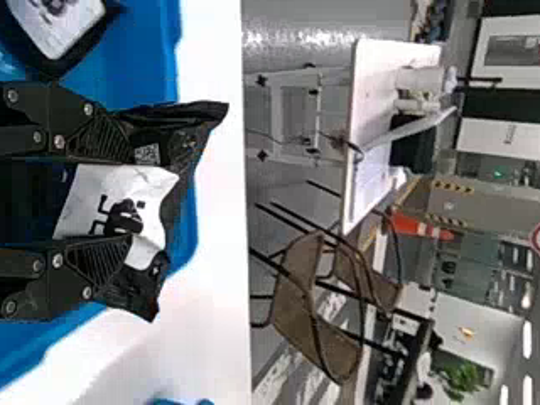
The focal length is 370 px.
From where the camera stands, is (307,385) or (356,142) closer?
(356,142)

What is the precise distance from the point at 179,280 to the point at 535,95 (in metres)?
10.382

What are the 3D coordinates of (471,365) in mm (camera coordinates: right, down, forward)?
(4786, 3889, 8943)

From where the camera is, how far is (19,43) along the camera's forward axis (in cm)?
23.3

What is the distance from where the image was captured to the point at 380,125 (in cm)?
131.8

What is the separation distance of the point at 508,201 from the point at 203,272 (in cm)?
819.8

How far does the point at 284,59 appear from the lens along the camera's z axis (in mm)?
2052

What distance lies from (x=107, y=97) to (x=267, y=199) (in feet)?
6.187

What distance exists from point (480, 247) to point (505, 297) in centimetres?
138.2

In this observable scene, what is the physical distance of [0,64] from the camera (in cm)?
24.2

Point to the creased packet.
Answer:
(110, 203)

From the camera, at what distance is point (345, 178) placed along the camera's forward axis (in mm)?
1141

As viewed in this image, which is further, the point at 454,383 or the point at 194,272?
the point at 454,383

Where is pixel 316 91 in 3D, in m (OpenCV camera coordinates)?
(0.151, -0.365, 1.213)

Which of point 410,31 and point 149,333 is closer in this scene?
point 149,333

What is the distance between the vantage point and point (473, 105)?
9.226m

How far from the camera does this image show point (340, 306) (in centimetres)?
405.1

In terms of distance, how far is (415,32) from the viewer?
13.883ft
